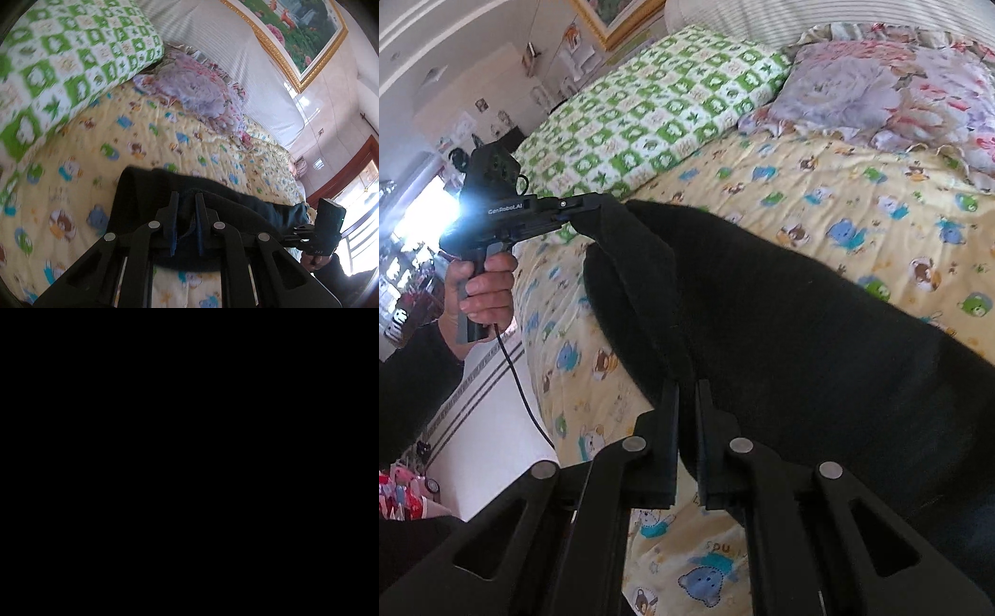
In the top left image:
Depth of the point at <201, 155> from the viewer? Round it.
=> I'd say 31cm.
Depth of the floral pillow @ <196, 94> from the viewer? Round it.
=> I'd say 40cm.
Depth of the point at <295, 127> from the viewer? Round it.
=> I'd say 83cm.
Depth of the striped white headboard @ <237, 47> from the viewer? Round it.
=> I'd say 42cm.
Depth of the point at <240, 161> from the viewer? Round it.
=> I'd say 42cm.
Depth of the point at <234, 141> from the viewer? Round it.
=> I'd say 47cm.
